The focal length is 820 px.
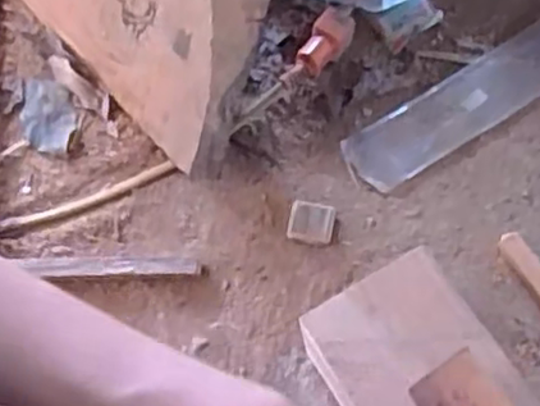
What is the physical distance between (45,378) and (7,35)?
490 mm

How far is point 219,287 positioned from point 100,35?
218mm

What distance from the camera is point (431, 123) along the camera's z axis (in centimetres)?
65.0

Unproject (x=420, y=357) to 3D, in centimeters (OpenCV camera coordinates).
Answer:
(9.2, 9.5, 49.3)

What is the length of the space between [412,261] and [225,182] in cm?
18.3

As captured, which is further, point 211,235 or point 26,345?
point 211,235

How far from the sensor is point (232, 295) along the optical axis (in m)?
0.608

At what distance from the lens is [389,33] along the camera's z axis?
68.0 centimetres

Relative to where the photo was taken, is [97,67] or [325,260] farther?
[97,67]

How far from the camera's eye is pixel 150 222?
0.641m

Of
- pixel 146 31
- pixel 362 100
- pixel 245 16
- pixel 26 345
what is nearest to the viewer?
pixel 26 345

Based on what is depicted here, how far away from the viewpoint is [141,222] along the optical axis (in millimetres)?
641

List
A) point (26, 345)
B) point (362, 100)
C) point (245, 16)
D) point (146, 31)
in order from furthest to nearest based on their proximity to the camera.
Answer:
point (362, 100)
point (146, 31)
point (245, 16)
point (26, 345)

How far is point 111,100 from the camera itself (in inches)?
26.71

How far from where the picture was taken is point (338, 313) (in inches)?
20.28

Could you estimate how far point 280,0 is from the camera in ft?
2.337

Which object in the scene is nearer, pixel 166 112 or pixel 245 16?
pixel 245 16

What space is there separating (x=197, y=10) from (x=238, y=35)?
0.032 meters

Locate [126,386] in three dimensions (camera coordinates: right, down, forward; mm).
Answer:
(-54, 69, 310)

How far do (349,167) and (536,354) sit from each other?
0.655 ft

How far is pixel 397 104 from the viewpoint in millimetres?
661

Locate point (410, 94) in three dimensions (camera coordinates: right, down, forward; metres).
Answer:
(0.114, -0.088, 0.665)

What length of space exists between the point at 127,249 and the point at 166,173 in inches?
2.63
